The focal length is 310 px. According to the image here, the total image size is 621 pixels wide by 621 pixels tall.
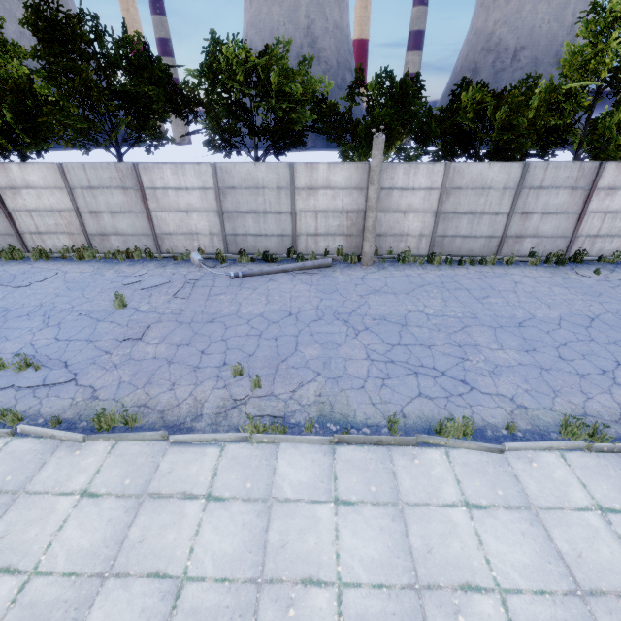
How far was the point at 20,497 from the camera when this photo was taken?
488 centimetres

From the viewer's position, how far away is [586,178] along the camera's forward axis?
469 inches

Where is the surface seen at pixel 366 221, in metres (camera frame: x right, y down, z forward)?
(2.14, -3.40, 11.90)

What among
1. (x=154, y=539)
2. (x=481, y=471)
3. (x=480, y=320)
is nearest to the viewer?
(x=154, y=539)

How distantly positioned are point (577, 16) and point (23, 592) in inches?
3820

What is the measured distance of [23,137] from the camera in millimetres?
14680

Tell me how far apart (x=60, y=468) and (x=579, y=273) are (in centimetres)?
1654

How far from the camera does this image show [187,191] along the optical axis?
12.5m

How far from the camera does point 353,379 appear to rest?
7090 mm

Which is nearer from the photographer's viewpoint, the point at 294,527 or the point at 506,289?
the point at 294,527

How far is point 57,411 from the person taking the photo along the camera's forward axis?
633 centimetres

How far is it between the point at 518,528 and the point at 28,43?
101890 millimetres

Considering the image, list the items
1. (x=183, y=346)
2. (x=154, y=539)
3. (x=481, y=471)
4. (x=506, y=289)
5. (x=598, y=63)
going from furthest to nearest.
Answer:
1. (x=598, y=63)
2. (x=506, y=289)
3. (x=183, y=346)
4. (x=481, y=471)
5. (x=154, y=539)

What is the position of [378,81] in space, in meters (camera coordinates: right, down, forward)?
(2.94, -9.84, 13.37)

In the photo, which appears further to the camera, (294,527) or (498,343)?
(498,343)

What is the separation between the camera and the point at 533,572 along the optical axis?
4.04m

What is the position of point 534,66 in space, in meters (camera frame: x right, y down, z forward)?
(43.87, -47.87, 60.91)

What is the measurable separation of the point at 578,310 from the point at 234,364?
10524mm

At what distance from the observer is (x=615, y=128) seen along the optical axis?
39.1 feet

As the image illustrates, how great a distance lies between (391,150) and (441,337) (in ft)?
32.8

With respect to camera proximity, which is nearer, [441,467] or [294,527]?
[294,527]

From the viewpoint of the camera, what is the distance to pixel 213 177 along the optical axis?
1211cm

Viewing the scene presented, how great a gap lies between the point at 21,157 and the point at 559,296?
23521 mm
